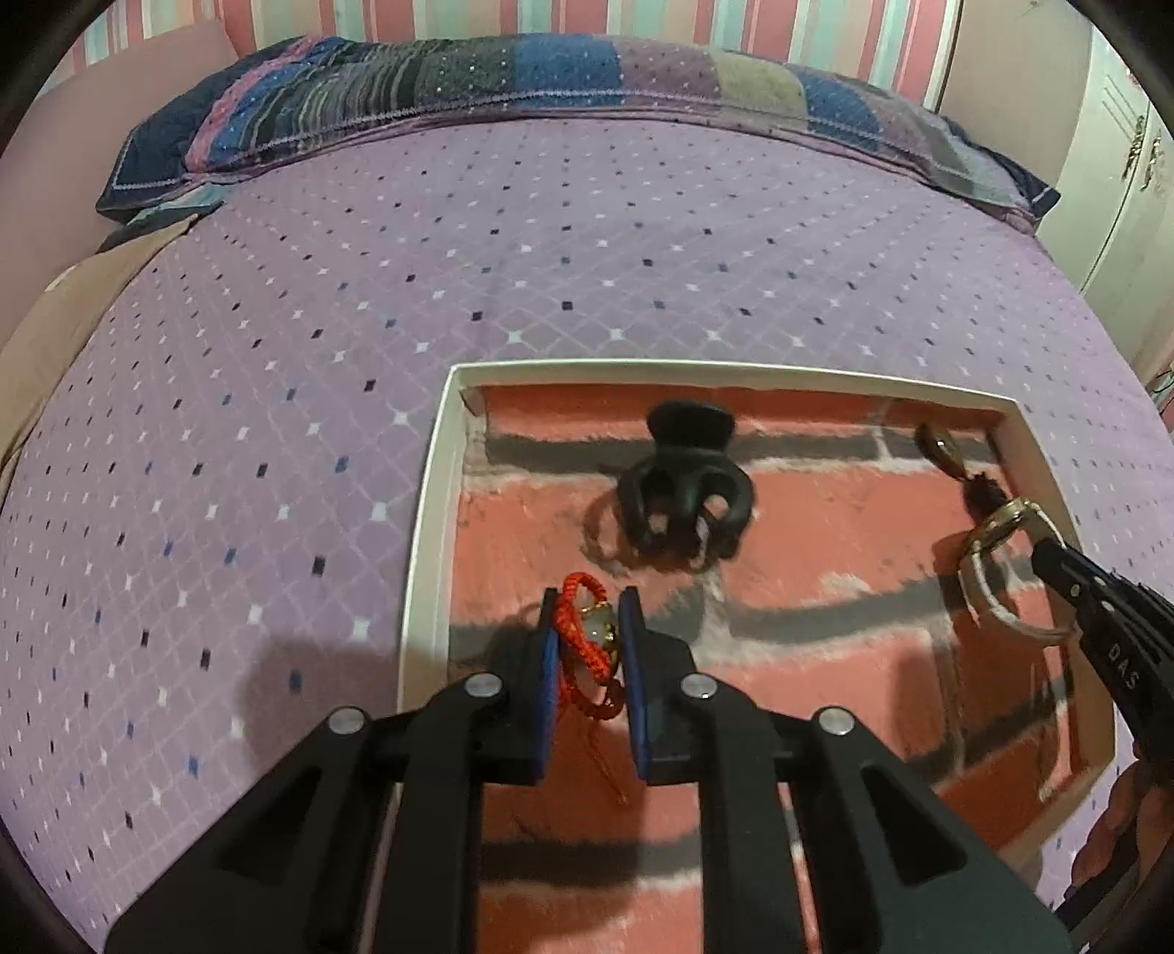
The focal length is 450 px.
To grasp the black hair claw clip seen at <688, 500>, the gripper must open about 1.8 inches.
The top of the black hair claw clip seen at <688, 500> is 1.7 inches above the bed.
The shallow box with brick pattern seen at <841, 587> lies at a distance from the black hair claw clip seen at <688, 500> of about 3.2 inches.
